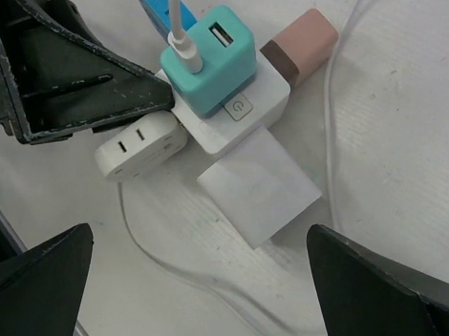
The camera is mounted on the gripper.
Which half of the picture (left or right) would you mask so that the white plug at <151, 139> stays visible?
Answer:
Right.
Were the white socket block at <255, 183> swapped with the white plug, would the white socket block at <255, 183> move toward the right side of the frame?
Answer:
No.
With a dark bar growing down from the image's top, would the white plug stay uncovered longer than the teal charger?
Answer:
Yes.
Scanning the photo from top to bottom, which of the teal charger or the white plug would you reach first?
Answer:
The teal charger.
